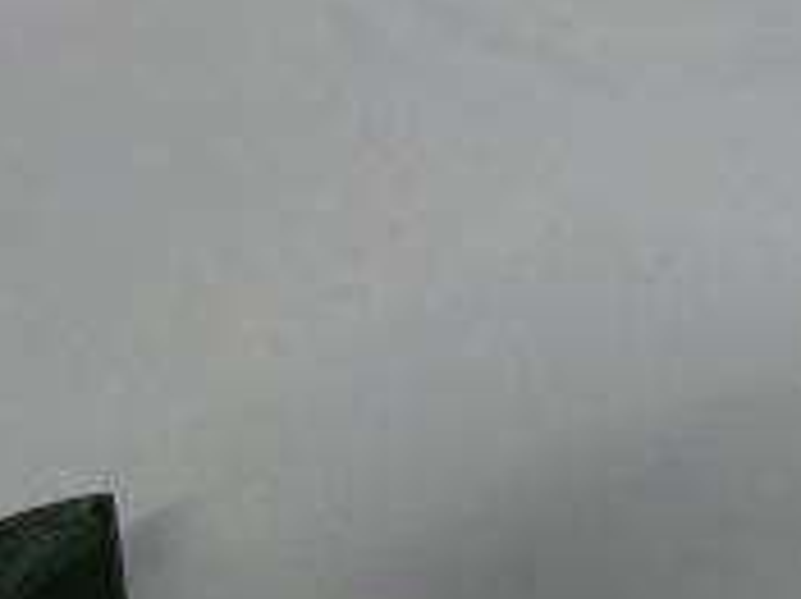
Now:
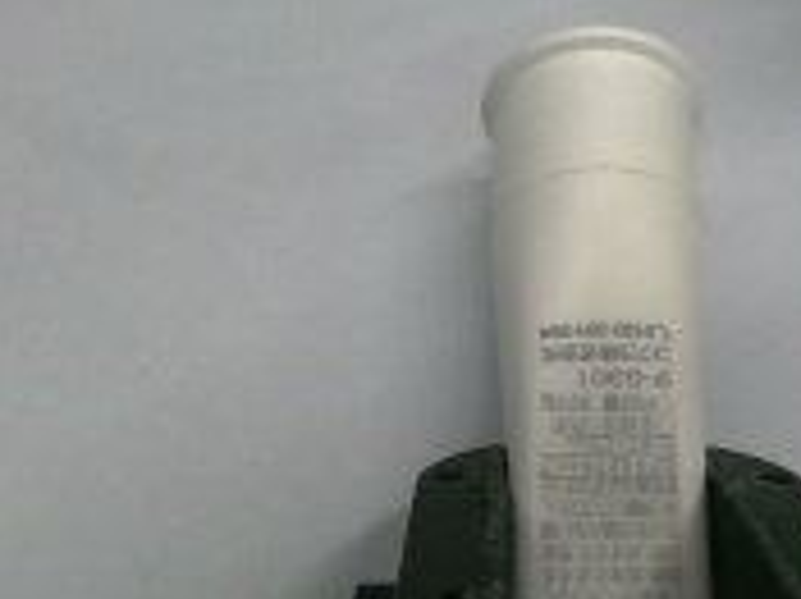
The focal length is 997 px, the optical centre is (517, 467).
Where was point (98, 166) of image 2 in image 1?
[531, 66]
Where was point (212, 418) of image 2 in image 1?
[688, 296]
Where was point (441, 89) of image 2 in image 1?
out of view
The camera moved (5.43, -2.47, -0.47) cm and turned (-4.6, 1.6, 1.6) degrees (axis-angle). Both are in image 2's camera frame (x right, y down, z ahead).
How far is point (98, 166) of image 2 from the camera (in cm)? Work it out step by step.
In image 1: (531, 66)
Lens distortion: small
With the camera's turn undone = (531, 66) rotated by (4.6, -1.6, -1.6) degrees = (490, -30)
Shift in x = 490 - 98 = 392 px
Pixels from centre = 490 - 517 = -27 px
Depth = (focal length · move right - pixels from centre · move ahead) / shift = (997 · 5.43 - (-27) · (-0.47)) / 392 = (5413.71 - 12.69) / 392 = 5401.02 / 392 = 13.8 cm
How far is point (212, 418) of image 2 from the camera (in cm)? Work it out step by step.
In image 1: (688, 296)
Lens distortion: small
With the camera's turn undone = (688, 296) rotated by (4.6, -1.6, -1.6) degrees = (656, 209)
Shift in x = 656 - 212 = 444 px
Pixels from centre = 656 - 517 = 139 px
Depth = (focal length · move right - pixels from centre · move ahead) / shift = (997 · 5.43 - 139 · (-0.47)) / 444 = (5413.71 - (-65.33)) / 444 = 5479.04 / 444 = 12.3 cm
